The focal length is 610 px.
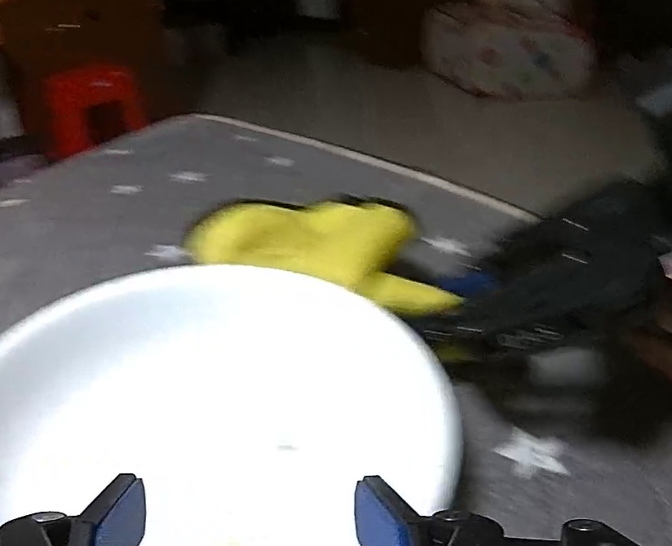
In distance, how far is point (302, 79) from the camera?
3.76 meters

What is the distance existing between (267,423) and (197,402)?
4.0cm

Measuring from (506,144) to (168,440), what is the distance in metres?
2.60

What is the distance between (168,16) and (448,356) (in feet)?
14.17

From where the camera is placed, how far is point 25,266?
1.439 feet

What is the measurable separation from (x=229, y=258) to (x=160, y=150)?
13.17 inches

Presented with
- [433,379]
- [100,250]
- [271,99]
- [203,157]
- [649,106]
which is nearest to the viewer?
[649,106]

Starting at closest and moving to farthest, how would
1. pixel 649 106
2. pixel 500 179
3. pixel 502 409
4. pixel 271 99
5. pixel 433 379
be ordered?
pixel 649 106
pixel 433 379
pixel 502 409
pixel 500 179
pixel 271 99

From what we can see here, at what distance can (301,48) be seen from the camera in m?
4.62

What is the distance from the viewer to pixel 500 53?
10.174ft

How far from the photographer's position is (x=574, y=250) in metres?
0.26

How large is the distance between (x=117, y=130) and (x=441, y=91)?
6.479 ft

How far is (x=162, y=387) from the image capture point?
30.5cm

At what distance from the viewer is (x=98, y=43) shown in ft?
7.47

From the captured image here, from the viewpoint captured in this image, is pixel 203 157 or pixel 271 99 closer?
pixel 203 157

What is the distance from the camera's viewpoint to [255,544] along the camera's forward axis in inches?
8.78

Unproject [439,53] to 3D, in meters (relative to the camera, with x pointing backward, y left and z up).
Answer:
(-3.590, -0.669, 1.363)

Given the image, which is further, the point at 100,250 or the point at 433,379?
the point at 100,250

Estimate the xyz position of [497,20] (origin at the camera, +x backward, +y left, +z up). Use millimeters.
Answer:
(-3219, -954, 1452)

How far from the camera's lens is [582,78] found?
318.5cm

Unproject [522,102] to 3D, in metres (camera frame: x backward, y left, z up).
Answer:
(-3.234, -1.060, 0.965)

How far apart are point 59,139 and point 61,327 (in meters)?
2.01
